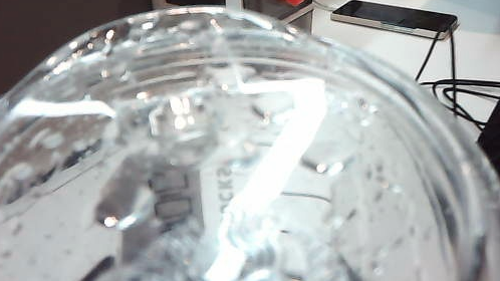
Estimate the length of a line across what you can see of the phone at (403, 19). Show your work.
Actual span ≈ 16.6 cm
Opposite edges: (336, 9), (455, 28)
Span in pixels = √((455 − 336)² + (28 − 9)²) = 121 px
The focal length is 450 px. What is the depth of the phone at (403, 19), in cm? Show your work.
Depth = focal length × actual span ÷ span in pixels = 450 × 16.6 ÷ 121 = 61.7 cm
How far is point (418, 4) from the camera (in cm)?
71.3
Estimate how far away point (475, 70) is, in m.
0.52
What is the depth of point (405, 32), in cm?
61.1
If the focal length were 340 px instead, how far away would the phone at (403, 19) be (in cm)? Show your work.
Depth = focal length × actual span ÷ span in pixels = 340 × 16.6 ÷ 121 = 46.6 cm
